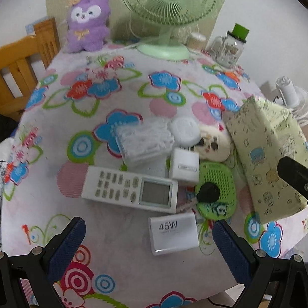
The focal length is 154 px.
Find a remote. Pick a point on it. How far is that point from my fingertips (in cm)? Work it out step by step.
Where the fingertips would meet: at (147, 214), depth: about 13.1 cm
Remote: at (130, 189), depth: about 18.9 cm
Forward = object depth - fingertip depth = 18.9 - 13.1 = 5.8 cm
Right of the fingertips: about -2.1 cm
Down from the fingertips: about -1.6 cm
Straight-line distance = sqrt(forward^2 + right^2 + down^2) = sqrt(5.8^2 + (-2.1)^2 + (-1.6)^2) = 6.4 cm
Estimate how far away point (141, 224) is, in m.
0.194
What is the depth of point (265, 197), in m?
0.187
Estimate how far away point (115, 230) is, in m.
0.186
